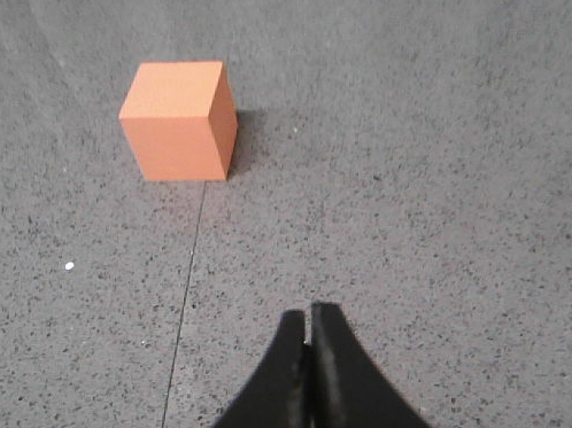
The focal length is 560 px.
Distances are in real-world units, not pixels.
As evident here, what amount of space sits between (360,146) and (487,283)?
0.461ft

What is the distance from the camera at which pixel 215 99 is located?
1.257 ft

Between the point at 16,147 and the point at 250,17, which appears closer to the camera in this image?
the point at 16,147

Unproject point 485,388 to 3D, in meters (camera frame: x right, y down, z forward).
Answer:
(0.104, 0.091, 0.298)

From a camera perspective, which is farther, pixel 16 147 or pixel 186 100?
pixel 16 147

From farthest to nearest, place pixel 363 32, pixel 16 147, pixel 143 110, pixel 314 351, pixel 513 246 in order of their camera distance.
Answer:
pixel 363 32
pixel 16 147
pixel 143 110
pixel 513 246
pixel 314 351

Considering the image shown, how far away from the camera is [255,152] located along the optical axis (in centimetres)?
42.8

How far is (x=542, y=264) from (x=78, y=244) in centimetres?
29.7

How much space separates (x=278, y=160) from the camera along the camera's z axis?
420 mm

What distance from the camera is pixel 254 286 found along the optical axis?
0.351 m

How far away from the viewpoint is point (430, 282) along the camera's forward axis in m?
0.340

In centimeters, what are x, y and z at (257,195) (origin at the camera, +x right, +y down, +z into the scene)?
(-2.0, -1.3, 39.9)

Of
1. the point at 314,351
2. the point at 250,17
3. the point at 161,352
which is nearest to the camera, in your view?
the point at 314,351

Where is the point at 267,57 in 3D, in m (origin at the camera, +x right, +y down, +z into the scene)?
(-0.017, -0.140, 0.504)

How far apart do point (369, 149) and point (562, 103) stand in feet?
0.510

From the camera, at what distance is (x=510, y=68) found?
46.2cm

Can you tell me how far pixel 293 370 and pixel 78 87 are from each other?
1.540ft

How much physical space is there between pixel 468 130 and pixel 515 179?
56mm

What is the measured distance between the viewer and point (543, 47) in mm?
477

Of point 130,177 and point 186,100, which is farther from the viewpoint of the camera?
point 130,177

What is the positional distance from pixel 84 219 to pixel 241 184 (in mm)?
111

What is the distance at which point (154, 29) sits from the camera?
551 millimetres

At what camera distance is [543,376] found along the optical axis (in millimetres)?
299
